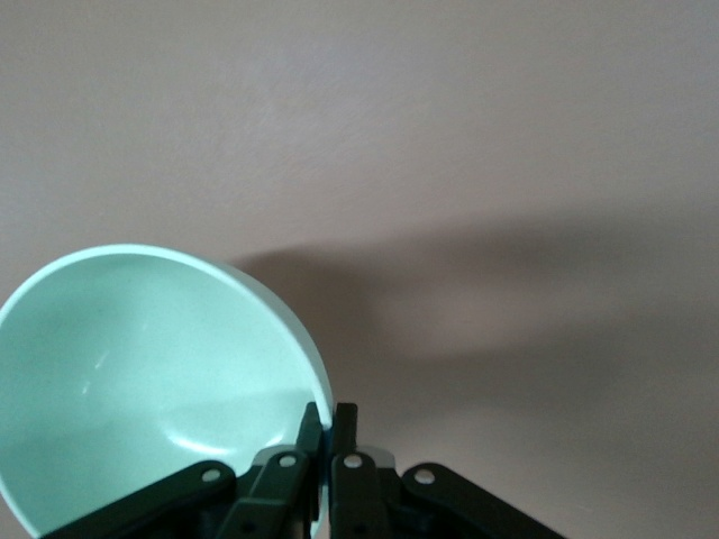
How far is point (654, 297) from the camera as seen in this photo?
8.43 inches

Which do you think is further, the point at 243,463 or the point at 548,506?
the point at 548,506

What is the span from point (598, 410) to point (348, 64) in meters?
0.220

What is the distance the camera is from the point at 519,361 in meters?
0.229

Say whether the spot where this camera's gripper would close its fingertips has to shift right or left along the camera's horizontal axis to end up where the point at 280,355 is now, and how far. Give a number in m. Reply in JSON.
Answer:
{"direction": "left", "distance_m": 0.024}

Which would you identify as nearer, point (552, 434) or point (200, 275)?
point (200, 275)

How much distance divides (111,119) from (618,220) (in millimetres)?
265

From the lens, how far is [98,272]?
0.165 m

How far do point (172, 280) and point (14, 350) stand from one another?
2.35 inches

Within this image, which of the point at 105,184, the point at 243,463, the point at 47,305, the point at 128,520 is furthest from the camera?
the point at 105,184

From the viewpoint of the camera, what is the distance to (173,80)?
0.731 feet

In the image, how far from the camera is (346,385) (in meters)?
0.244

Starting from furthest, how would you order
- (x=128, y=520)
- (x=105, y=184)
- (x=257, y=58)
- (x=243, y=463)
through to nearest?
1. (x=105, y=184)
2. (x=257, y=58)
3. (x=243, y=463)
4. (x=128, y=520)

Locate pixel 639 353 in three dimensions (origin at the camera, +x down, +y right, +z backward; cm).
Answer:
(4.2, 14.2, -22.0)

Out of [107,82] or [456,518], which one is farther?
[107,82]

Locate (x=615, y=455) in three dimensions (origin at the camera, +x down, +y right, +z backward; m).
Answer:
(0.099, 0.136, -0.232)

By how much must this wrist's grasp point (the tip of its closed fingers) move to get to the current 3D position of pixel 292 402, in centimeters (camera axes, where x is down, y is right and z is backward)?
(-0.2, -2.0, -2.7)

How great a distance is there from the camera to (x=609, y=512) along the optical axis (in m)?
0.239

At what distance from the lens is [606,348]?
0.222 metres

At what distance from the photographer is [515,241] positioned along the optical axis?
0.218 meters

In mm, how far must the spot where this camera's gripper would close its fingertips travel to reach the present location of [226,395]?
59

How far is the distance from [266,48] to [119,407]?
0.181 m

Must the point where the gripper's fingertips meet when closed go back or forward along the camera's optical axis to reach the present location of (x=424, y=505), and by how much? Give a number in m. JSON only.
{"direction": "back", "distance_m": 0.062}

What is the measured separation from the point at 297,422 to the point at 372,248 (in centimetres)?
9.3

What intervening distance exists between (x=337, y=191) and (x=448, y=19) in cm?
9.6

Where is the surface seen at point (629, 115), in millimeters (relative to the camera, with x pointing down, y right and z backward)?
(-73, 124, -200)

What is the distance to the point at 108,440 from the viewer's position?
7.19 inches
